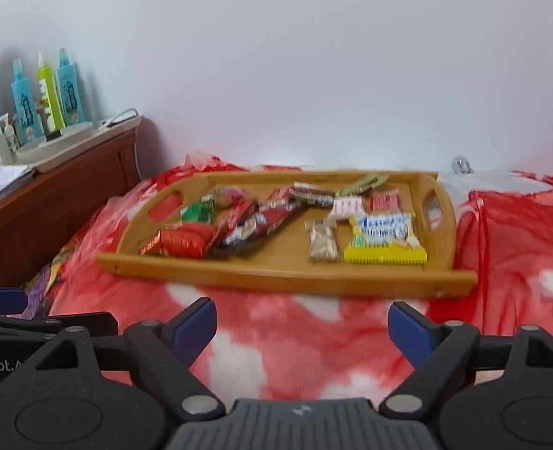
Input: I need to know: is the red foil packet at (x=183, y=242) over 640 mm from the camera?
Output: No.
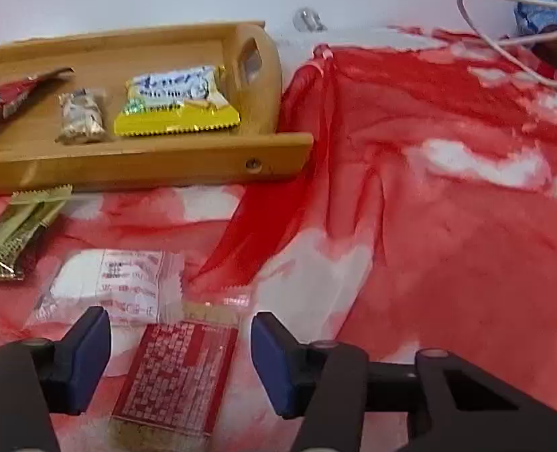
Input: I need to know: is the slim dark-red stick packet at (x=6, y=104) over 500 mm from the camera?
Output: No.
